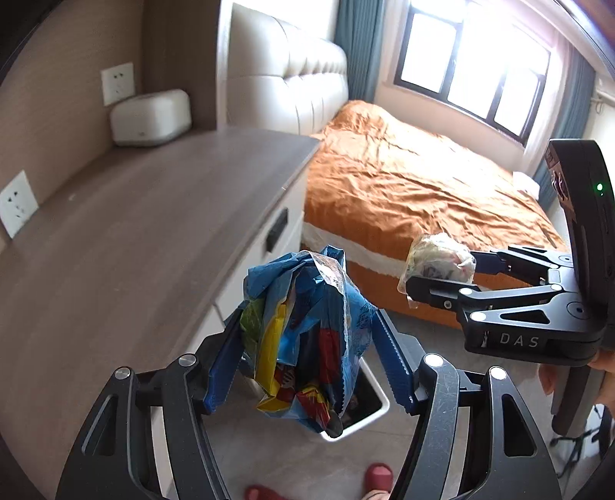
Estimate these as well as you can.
[INFO] estimated depth of the spot at column 223, row 238 (m): 0.20
[INFO] straight-line distance the spot at column 223, row 238 to the spot at column 228, row 72 (m): 0.55
[INFO] extra camera distance the spot at column 383, row 252 compared to the spot at column 191, row 217 (m): 0.51
[INFO] depth reading for the spot at column 228, row 72 (m): 0.45
[INFO] distance the spot at column 464, row 364 to the spot at column 231, row 94 (m): 1.41
[INFO] the spot at column 186, row 70 distance from viewpoint (m): 0.30
[INFO] depth of the spot at column 464, row 364 (m): 0.88
[INFO] the spot at column 231, row 94 camera distance (m): 0.50
